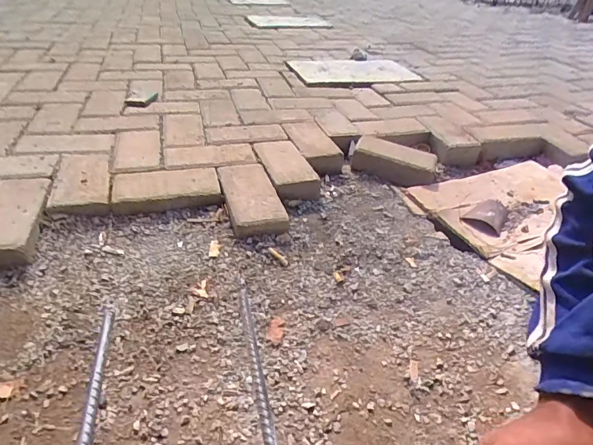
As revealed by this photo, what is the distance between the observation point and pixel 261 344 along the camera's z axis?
57.8 cm

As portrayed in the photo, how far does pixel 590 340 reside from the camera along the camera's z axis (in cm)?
31.6

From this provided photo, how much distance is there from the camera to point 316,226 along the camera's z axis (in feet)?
2.727

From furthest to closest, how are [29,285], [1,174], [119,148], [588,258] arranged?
[119,148] > [1,174] > [29,285] > [588,258]

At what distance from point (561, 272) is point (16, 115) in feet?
3.720

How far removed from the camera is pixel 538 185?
41.41 inches

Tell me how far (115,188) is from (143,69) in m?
0.684

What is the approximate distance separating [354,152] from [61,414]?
0.861 m

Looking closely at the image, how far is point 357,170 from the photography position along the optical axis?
40.85 inches

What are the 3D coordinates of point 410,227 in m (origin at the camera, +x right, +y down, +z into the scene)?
(0.258, 0.011, 0.885)

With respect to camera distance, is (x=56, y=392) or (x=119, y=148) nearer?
(x=56, y=392)

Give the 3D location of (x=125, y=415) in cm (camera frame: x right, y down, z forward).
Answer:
(-21.1, 23.8, 48.6)

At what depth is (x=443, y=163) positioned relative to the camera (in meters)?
1.113

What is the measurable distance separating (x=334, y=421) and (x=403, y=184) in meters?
0.690

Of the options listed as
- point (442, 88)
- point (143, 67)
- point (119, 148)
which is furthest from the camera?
point (442, 88)

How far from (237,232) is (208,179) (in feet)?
0.511

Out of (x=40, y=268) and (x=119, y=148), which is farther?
(x=119, y=148)

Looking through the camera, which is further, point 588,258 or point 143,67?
point 143,67

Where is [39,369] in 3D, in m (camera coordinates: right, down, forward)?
(-0.341, 0.194, 0.520)

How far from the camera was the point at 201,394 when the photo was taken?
51.4cm

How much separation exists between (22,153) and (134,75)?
497 millimetres

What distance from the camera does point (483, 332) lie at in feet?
2.069

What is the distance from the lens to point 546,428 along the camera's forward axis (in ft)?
1.002
